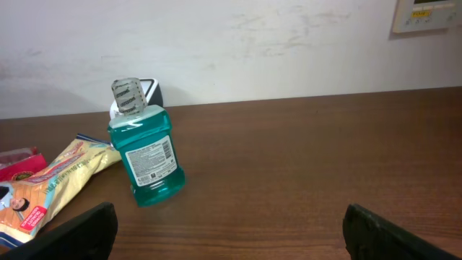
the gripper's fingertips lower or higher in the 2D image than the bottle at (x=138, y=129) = lower
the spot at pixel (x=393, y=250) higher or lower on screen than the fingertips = lower
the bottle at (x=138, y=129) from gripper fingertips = 216 mm
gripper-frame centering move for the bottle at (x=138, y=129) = 109 mm left, then 45 mm down
